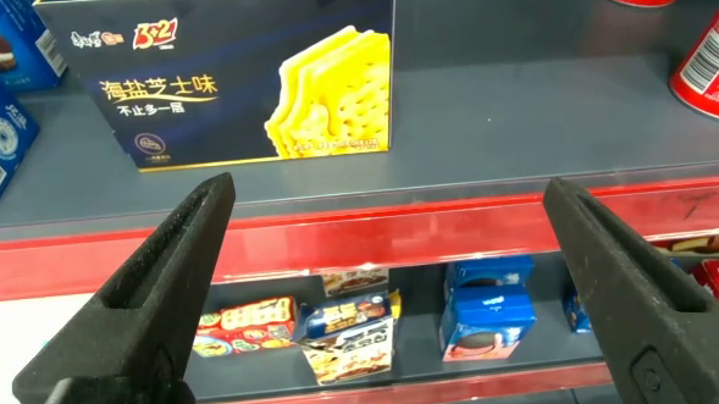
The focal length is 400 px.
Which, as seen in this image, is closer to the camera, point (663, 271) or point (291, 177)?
point (663, 271)

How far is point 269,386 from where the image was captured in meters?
0.535

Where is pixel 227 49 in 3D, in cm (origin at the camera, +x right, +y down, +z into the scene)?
(-6.4, -7.4, 19.5)

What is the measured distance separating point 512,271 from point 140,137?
0.440m

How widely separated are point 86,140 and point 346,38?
0.640 ft

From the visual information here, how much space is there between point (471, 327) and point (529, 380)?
17.6 centimetres

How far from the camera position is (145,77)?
0.202 meters

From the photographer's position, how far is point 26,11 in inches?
11.28

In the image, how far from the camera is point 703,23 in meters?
0.344

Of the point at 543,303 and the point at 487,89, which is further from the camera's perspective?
the point at 543,303

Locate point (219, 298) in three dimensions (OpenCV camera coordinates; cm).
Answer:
(-20.9, 14.4, 58.7)

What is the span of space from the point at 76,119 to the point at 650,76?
0.421 m

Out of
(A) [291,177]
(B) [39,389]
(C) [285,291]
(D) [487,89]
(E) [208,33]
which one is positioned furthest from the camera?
(C) [285,291]

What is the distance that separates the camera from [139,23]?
0.184 meters

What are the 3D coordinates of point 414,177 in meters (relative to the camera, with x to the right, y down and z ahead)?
(0.033, -0.014, 0.239)

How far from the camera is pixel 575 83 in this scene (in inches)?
11.64

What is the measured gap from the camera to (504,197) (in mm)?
237

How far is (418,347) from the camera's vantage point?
569 mm

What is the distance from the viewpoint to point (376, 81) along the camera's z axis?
21.1 centimetres

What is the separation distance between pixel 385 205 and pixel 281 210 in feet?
0.196

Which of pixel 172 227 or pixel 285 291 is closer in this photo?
pixel 172 227

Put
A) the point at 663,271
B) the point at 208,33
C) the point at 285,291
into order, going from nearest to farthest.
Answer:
the point at 663,271
the point at 208,33
the point at 285,291

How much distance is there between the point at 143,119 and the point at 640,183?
0.963 ft
